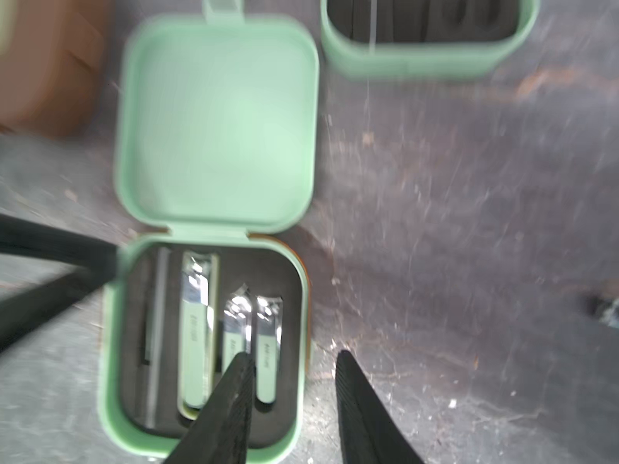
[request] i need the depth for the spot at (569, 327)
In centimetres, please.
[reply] 15.2 centimetres
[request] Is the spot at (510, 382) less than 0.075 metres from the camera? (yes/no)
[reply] no
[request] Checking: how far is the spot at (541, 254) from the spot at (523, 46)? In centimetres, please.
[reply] 11.4 centimetres
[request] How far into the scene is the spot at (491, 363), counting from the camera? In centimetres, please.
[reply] 15.1 centimetres
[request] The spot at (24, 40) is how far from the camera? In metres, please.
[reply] 0.132 metres
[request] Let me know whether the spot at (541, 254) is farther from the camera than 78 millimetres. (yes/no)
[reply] yes
